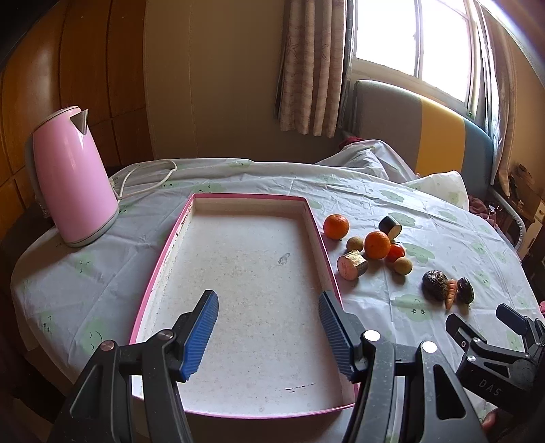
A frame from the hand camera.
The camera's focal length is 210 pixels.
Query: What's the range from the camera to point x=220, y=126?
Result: 126.0 cm
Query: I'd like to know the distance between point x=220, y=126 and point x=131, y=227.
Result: 120.6 cm
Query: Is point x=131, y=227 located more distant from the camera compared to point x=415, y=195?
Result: Nope
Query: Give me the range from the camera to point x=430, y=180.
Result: 56.9 cm
